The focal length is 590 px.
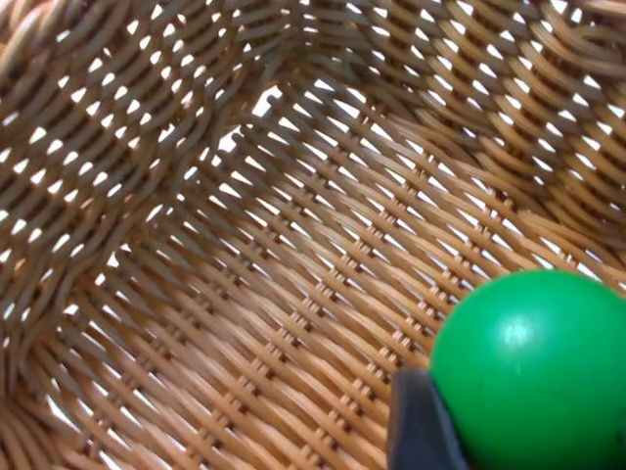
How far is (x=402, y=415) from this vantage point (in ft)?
0.322

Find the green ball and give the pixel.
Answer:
(533, 367)

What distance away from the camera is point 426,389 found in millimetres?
107

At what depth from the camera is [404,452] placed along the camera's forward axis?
8.8 centimetres
